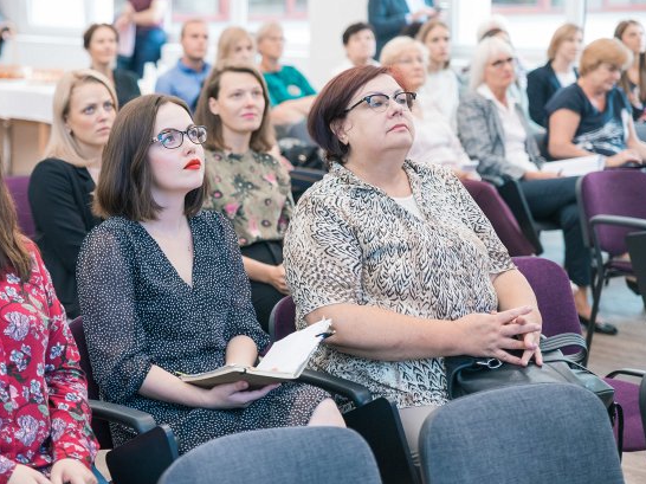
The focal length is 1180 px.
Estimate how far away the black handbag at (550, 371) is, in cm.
269.5
